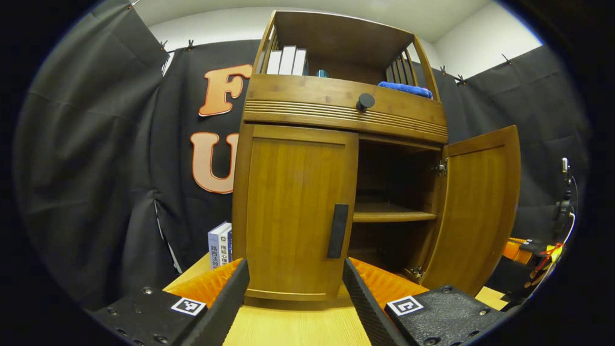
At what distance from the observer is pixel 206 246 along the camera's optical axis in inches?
33.80

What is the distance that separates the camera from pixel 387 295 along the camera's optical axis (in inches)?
3.22

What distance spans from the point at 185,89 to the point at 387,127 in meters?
0.99

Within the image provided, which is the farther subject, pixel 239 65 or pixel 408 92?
pixel 239 65

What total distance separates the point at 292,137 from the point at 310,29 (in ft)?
2.02

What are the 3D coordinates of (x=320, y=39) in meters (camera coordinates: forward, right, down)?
(0.654, 0.067, -0.663)

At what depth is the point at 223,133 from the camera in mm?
792

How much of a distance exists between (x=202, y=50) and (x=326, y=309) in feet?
4.98

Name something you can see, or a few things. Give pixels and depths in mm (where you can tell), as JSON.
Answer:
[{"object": "inner shelf", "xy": [392, 213], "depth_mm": 490}, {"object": "round dark knob", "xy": [365, 101], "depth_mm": 386}, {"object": "shoe cabinet", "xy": [335, 159], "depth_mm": 424}, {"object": "wooden bench", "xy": [299, 339]}, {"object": "blue cloth", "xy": [406, 89], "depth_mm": 461}]

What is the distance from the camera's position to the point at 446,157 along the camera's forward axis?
0.43 meters

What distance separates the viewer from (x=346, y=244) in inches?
16.54

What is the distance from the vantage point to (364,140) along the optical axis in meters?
0.45

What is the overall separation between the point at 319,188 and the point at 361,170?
391 mm

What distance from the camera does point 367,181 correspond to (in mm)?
763

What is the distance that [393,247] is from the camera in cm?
69.0

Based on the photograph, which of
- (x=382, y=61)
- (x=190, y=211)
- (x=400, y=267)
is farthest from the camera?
(x=190, y=211)

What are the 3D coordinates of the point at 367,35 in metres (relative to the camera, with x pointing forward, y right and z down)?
(0.584, 0.264, -0.652)

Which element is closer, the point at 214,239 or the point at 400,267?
the point at 214,239
